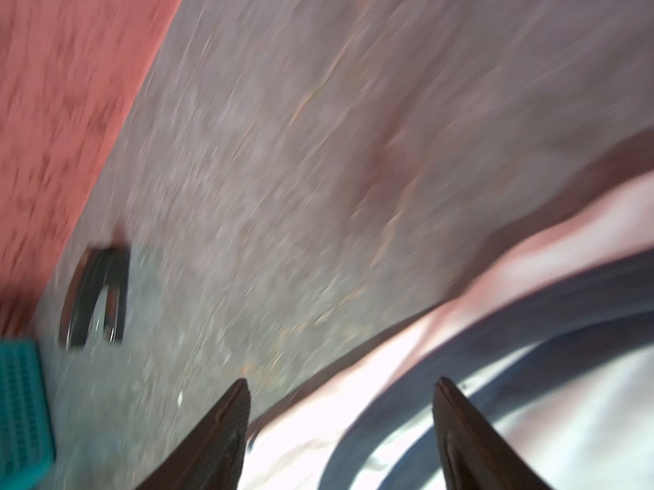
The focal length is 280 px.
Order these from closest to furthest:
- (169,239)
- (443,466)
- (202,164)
(443,466) < (202,164) < (169,239)

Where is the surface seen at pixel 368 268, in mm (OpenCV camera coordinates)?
(23, 12, 153)

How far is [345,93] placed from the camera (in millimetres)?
160

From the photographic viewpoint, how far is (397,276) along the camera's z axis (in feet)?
0.47

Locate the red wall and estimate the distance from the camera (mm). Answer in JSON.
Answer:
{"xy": [35, 106], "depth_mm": 291}

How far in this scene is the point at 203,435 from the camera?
72 millimetres

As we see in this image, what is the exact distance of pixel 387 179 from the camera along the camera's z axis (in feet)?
0.48

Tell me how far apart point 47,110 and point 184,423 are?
331mm

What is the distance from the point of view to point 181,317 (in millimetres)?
254

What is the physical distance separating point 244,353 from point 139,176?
0.713 ft

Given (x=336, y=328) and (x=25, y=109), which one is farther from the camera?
(x=25, y=109)

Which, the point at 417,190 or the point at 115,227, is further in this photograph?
the point at 115,227

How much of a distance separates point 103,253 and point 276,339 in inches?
8.89

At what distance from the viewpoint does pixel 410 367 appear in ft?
0.45

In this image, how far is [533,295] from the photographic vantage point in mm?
109

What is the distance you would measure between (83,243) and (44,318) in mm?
200

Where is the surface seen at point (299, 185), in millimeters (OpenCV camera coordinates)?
(-17, -36, 179)

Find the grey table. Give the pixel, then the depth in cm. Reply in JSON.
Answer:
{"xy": [290, 170], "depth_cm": 18.3}

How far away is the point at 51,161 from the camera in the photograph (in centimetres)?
34.2
